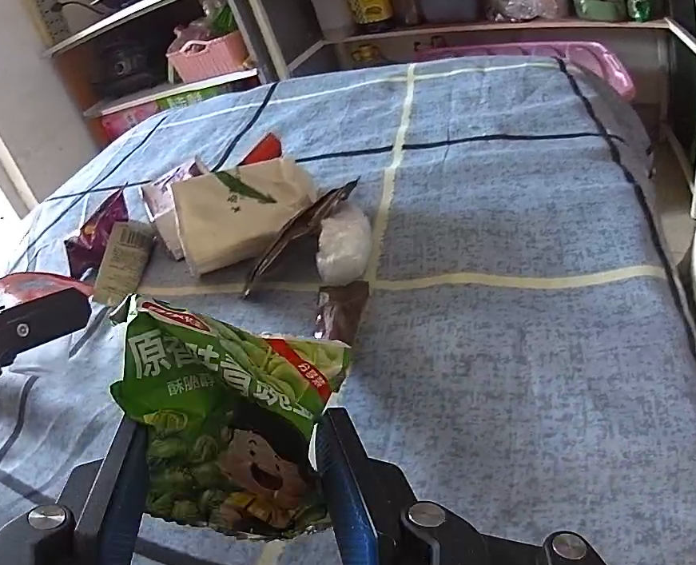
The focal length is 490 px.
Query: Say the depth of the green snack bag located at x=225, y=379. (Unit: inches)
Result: 4.4 in
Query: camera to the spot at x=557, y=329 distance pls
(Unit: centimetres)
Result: 20.1 cm
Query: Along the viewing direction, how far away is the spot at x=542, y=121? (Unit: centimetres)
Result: 34.6 cm
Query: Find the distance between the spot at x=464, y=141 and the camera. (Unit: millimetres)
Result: 351 mm
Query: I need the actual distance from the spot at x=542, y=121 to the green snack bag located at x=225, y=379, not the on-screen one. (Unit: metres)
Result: 0.331 m
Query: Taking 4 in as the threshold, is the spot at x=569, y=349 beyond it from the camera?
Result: yes
